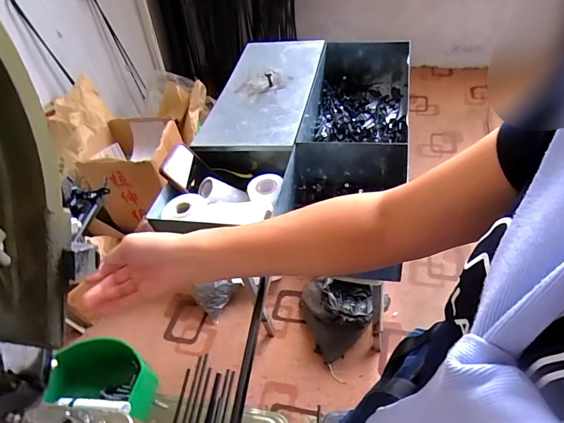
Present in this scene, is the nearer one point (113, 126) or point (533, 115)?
point (113, 126)

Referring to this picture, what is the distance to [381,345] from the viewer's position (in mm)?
1321

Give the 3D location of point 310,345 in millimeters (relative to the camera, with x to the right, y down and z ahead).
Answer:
(108, 500, 1406)

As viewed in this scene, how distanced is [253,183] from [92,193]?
25.3cm

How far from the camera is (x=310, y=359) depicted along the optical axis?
1375 mm

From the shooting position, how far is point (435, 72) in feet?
8.100

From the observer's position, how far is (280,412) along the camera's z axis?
1.256 metres

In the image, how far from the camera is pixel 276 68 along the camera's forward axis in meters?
0.884

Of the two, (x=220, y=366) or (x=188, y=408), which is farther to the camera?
(x=220, y=366)

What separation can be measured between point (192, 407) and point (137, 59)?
186.0 cm

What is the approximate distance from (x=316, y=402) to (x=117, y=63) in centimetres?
191.9

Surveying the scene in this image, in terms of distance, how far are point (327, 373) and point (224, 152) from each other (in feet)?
3.087

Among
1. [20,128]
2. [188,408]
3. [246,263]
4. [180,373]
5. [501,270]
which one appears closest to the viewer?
[501,270]

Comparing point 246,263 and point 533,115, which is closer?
point 246,263

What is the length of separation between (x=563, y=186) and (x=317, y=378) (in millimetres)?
1292

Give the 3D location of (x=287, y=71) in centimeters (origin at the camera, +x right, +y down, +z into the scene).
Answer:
(1.4, -32.3, 87.3)

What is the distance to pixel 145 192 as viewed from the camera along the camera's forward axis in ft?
4.974

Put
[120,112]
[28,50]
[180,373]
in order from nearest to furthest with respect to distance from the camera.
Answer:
[180,373] < [28,50] < [120,112]

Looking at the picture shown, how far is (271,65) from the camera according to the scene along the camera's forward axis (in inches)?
35.26

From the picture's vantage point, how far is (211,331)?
1.496m

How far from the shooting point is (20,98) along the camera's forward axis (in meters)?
0.222

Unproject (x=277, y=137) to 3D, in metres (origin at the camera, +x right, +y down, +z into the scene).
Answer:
(-0.006, -0.137, 0.703)

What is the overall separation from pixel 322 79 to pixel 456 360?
0.828 m
